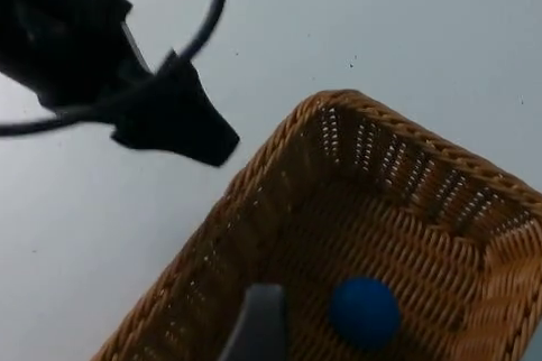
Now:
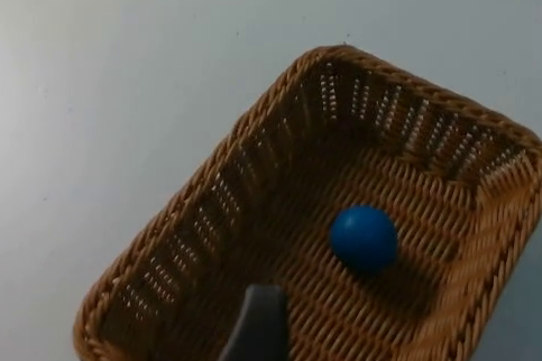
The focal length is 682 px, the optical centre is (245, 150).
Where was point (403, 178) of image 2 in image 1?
[408, 233]
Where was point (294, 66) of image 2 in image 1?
[294, 115]
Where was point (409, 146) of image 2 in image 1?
[415, 197]
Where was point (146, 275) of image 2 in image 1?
[134, 357]
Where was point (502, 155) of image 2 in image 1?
[513, 219]
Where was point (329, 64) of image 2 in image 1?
[332, 110]
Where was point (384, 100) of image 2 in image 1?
[390, 149]
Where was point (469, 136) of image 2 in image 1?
[480, 195]
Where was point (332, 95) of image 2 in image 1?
[335, 141]
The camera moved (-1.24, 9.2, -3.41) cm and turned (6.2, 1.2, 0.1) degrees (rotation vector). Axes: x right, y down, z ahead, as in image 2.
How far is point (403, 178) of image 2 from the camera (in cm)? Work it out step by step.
Match in image 1: (408, 233)
Lens distortion: small
Without the rotation = (408, 233) rotated by (-6.2, -1.2, -0.1) degrees = (396, 308)
Shift in y = 308 - 178 = 130 px
Pixels from centre = 308 - 150 = 158 px
Depth = (focal length × move down - pixels from centre × move ahead) / shift = (682 × 9.2 - 158 × (-3.41)) / 130 = (6274.4 - (-538.78)) / 130 = 6813.18 / 130 = 52.4 cm
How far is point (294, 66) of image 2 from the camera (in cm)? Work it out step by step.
Match in image 1: (294, 115)
Lens distortion: small
Without the rotation = (294, 115) rotated by (-6.2, -1.2, -0.1) degrees = (280, 189)
Shift in y = 189 - 66 = 123 px
Pixels from centre = 189 - 150 = 39 px
Depth = (focal length × move down - pixels from centre × move ahead) / shift = (682 × 9.2 - 39 × (-3.41)) / 123 = (6274.4 - (-132.99)) / 123 = 6407.39 / 123 = 52.1 cm
